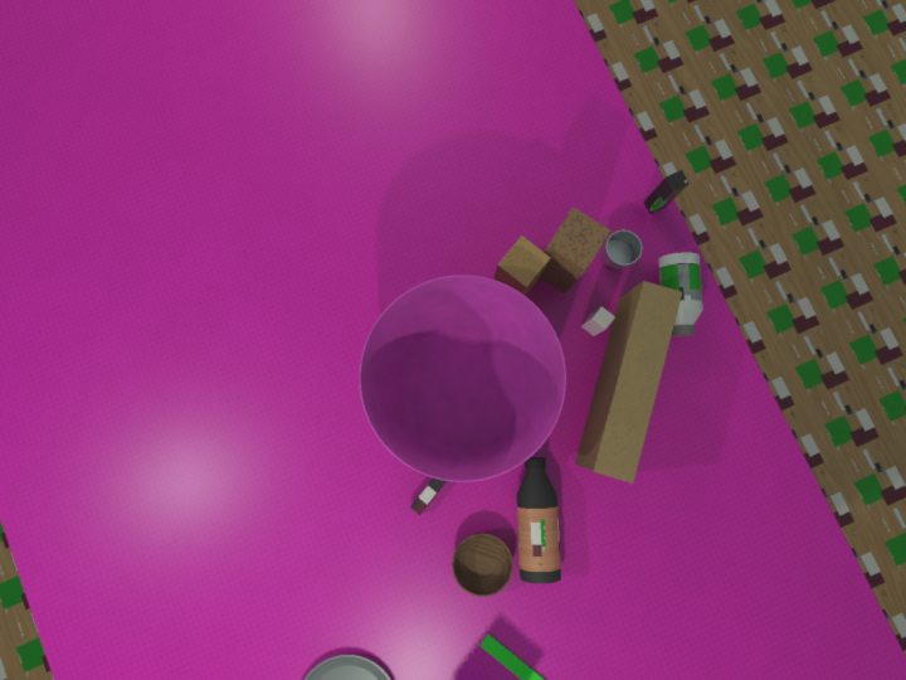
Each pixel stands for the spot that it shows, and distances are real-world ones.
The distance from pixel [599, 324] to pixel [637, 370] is 9 centimeters.
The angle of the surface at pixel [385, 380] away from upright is 17 degrees.
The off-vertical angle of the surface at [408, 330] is 17 degrees.
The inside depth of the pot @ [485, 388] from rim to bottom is 17 centimeters.
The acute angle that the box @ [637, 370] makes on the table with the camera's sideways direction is 73 degrees.
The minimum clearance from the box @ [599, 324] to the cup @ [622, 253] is 7 centimeters.
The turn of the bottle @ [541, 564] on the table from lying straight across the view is 88 degrees.
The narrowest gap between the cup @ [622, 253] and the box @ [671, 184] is 6 centimeters.
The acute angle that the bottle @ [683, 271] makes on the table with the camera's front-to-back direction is 0 degrees.
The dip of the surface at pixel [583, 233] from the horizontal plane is 0 degrees.
